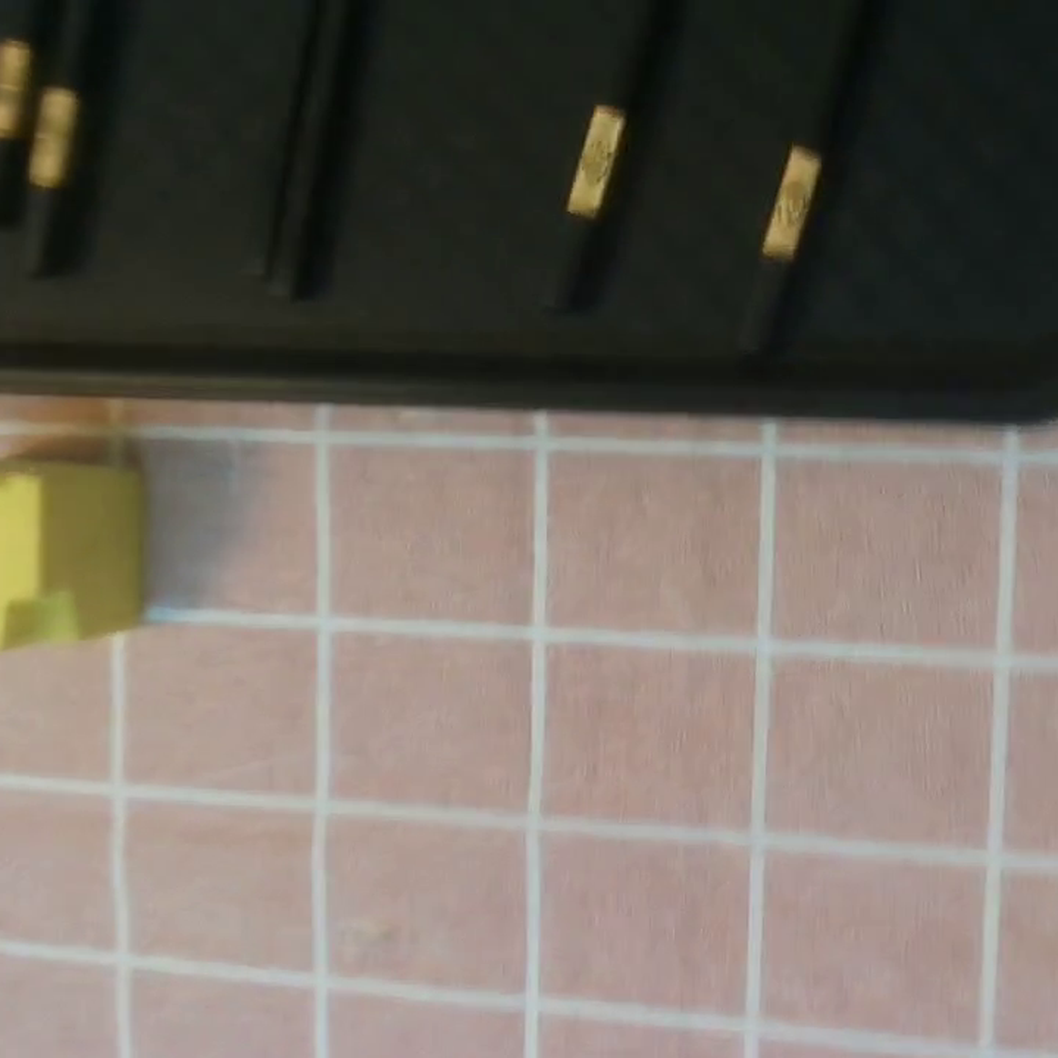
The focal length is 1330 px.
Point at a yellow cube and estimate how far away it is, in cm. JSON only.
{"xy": [12, 551], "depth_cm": 28.2}
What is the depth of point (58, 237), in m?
0.302
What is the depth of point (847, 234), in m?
0.276
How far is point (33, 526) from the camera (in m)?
0.282
